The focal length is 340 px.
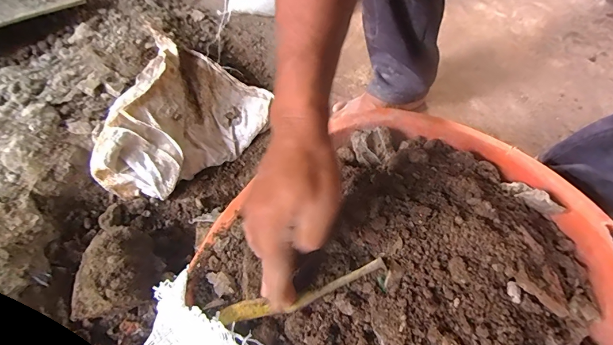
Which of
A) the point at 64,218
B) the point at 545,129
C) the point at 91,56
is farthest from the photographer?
the point at 545,129

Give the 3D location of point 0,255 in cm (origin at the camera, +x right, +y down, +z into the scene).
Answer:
(-34.5, 9.4, 38.5)

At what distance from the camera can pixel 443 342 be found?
0.27m

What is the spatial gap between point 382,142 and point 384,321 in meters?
0.23

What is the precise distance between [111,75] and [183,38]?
0.18 m

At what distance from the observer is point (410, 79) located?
0.58 m

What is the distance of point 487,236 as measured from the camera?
30.8 centimetres

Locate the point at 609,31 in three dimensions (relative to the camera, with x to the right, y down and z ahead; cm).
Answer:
(72.3, -33.7, 81.6)

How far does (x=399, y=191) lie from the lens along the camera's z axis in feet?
1.20

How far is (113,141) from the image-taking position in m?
0.46

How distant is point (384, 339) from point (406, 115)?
0.927 ft

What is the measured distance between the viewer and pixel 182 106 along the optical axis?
0.54 metres

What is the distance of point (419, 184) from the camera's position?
37.6 cm

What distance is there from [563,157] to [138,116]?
1.998 feet

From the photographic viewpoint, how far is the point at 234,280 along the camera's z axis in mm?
335

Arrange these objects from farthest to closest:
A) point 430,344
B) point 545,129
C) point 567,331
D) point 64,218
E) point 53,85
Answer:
point 545,129 → point 53,85 → point 64,218 → point 567,331 → point 430,344

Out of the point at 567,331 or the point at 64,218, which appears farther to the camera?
the point at 64,218

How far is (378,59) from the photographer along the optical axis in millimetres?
597

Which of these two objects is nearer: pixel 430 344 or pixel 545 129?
pixel 430 344

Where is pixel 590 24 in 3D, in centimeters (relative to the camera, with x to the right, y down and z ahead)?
(68.4, -35.6, 82.3)

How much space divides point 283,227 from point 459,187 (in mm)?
196

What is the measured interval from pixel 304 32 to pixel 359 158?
201 mm

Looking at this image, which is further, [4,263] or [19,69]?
[19,69]
